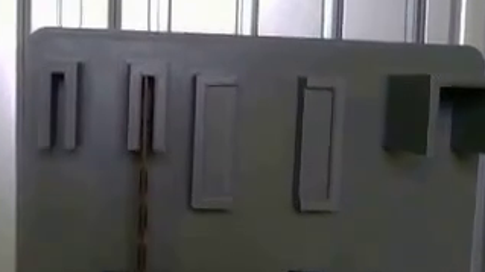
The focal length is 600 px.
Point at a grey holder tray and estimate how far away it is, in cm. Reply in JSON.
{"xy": [313, 155], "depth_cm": 26.1}
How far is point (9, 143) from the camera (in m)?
0.265
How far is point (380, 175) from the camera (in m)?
0.271
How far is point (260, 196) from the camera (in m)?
0.267
